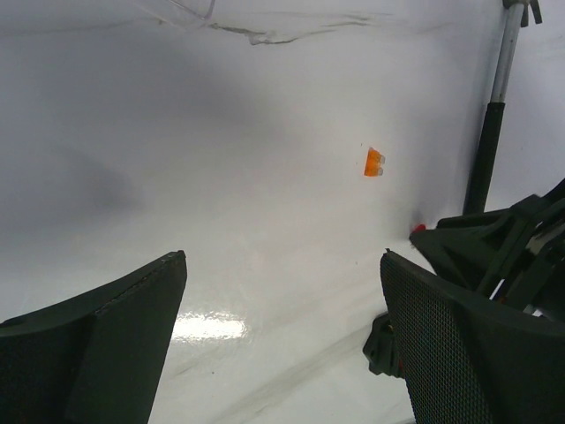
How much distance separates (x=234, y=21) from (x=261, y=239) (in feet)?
0.404

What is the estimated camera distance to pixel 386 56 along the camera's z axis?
24.7 cm

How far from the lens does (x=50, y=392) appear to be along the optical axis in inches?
2.64

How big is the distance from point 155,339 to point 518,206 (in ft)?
0.647

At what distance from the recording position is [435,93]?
288 mm

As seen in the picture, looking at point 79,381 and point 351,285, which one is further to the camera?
point 351,285

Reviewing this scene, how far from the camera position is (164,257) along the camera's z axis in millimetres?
133

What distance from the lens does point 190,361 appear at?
8.04 inches

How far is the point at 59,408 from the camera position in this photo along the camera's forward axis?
0.072 m

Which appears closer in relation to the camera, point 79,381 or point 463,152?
point 79,381

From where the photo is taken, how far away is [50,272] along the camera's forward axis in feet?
0.508

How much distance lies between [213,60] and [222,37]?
1.3 centimetres

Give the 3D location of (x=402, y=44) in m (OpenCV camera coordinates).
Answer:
(0.089, -0.125, 0.254)

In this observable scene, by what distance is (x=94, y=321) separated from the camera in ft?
0.265

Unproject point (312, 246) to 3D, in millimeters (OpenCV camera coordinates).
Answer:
(21, 23, 242)

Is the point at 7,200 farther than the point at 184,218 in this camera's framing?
No

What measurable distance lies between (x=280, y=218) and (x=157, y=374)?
122mm

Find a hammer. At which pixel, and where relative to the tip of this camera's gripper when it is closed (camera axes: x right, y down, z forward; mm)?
[490,132], offset (207, -97, 181)
